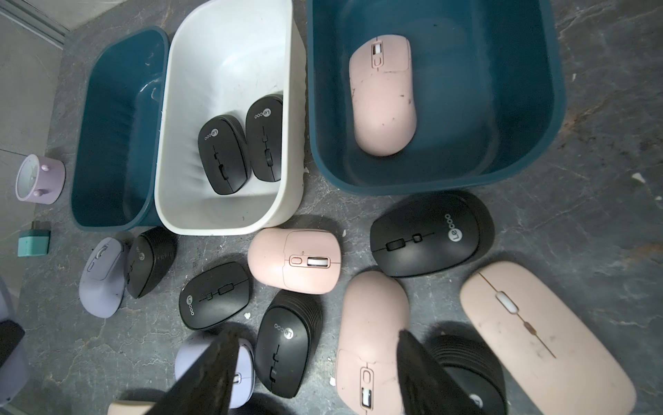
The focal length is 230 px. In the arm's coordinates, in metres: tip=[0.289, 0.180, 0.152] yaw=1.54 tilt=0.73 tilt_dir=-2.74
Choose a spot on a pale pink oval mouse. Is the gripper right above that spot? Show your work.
Pale pink oval mouse: pixel (293, 257)
Where the gripper would land: (367, 296)
Offset right in the picture ≈ -0.066 m
Offset up in the picture ≈ 0.030 m
Picture right, in the arm's axes = (cos(yaw), sin(yaw)) = (cos(1.54), sin(1.54)) = (0.031, 1.000)
Picture up, in the arm's axes = (-sin(yaw), cos(yaw)) = (-1.000, 0.031)
Move = offset right × picture right + offset up × picture up = -0.066 × (0.031, 1.000) + 0.030 × (-1.000, 0.031) = (-0.032, -0.065) m
Goal = tip + move = (0.289, 0.180) + (-0.032, -0.065) = (0.257, 0.115) m
Distance to move = √((-0.032)² + (-0.065)²) = 0.072 m
Lined up (within 0.02 m)? 0.072 ≥ 0.02, so no
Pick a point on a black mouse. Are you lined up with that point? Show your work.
Black mouse: pixel (436, 232)
Where the gripper would land: (367, 296)
Offset right in the picture ≈ 0.057 m
Offset up in the picture ≈ 0.050 m
Picture right, in the arm's axes = (cos(yaw), sin(yaw)) = (cos(1.54), sin(1.54)) = (0.031, 1.000)
Picture up, in the arm's axes = (-sin(yaw), cos(yaw)) = (-1.000, 0.031)
Move = offset right × picture right + offset up × picture up = 0.057 × (0.031, 1.000) + 0.050 × (-1.000, 0.031) = (-0.048, 0.059) m
Goal = tip + move = (0.289, 0.180) + (-0.048, 0.059) = (0.241, 0.239) m
Distance to move = √((-0.048)² + 0.059²) = 0.076 m
Lined up (within 0.02 m)? 0.076 ≥ 0.02, so no
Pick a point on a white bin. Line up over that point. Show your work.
White bin: pixel (238, 54)
Where the gripper would land: (367, 296)
Offset right in the picture ≈ -0.164 m
Offset up in the picture ≈ 0.276 m
Picture right, in the arm's axes = (cos(yaw), sin(yaw)) = (cos(1.54), sin(1.54)) = (0.031, 1.000)
Picture up, in the arm's axes = (-sin(yaw), cos(yaw)) = (-1.000, 0.031)
Move = offset right × picture right + offset up × picture up = -0.164 × (0.031, 1.000) + 0.276 × (-1.000, 0.031) = (-0.281, -0.155) m
Goal = tip + move = (0.289, 0.180) + (-0.281, -0.155) = (0.008, 0.025) m
Distance to move = √((-0.281)² + (-0.155)²) = 0.321 m
Already lined up (within 0.02 m)? 0.321 ≥ 0.02, so no
